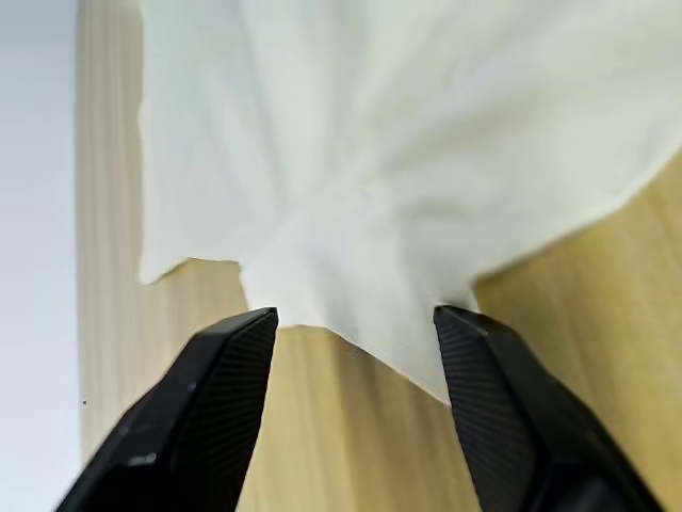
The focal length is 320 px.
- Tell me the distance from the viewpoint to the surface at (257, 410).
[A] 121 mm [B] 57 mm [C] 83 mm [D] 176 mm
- C
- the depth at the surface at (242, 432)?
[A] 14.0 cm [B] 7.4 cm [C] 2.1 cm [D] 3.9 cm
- B
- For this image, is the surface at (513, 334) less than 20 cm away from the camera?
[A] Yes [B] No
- A
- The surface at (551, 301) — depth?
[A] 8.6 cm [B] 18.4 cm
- A
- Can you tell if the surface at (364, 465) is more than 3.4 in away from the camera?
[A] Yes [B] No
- A
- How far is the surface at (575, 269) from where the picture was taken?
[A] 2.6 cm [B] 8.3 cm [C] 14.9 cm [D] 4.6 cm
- B
